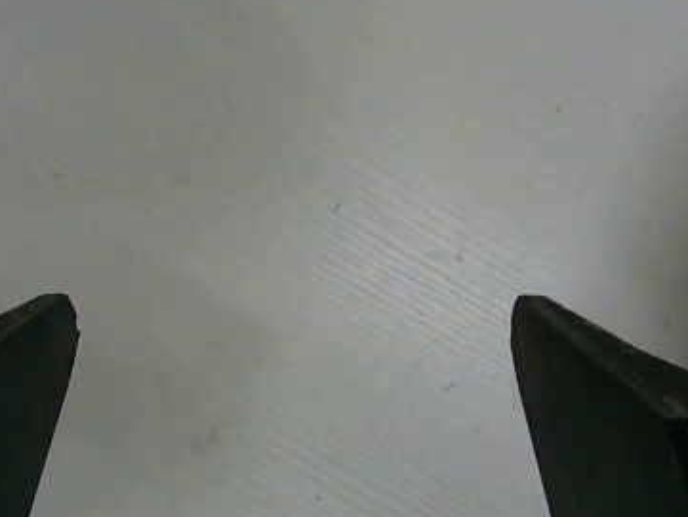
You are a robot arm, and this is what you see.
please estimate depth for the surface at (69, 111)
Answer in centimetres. I'd say 23.2 centimetres.
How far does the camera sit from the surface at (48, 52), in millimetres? About 231 millimetres.
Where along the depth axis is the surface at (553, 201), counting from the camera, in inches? It's about 10.8 inches away.
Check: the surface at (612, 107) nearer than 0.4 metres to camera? Yes
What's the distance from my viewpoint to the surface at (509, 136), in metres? Roughly 0.272 metres.
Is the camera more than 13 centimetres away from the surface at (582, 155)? Yes
